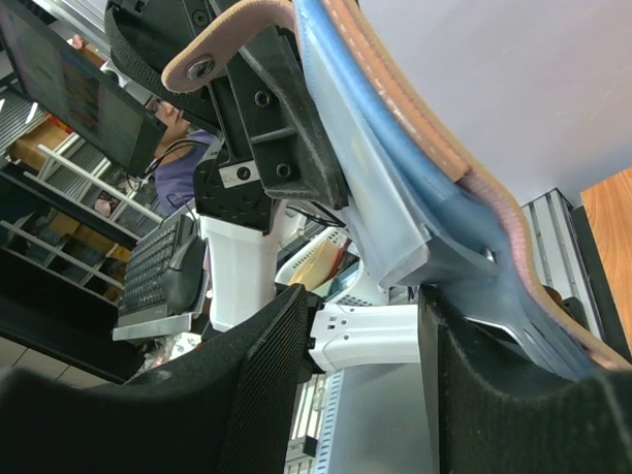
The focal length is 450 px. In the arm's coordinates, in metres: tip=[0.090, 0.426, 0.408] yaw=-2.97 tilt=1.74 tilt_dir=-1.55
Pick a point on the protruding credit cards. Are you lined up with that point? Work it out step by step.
Protruding credit cards: at (391, 209)
Where the gripper would land if lowered straight down: below the image
Gap right in the image ≈ 0.037 m
Gap up in the image ≈ -0.019 m (measured parallel to the ground, though from here the point appears above the landing spot)
Image right, in the arm's axes = (cos(yaw), sin(yaw)) = (cos(-2.97), sin(-2.97)) = (-0.985, -0.171)
Image up, in the arm's axes = (-sin(yaw), cos(yaw)) = (0.171, -0.985)
Move = gap right × image right + gap up × image up = 0.037 × (-0.985, -0.171) + (-0.019) × (0.171, -0.985) = (-0.040, 0.012) m
New position = tip + move = (0.090, 0.426) + (-0.040, 0.012) = (0.050, 0.438) m
Length of the move = √((-0.040)² + 0.012²) = 0.042 m
Lined up (within 0.02 m)? 0.042 ≥ 0.02, so no
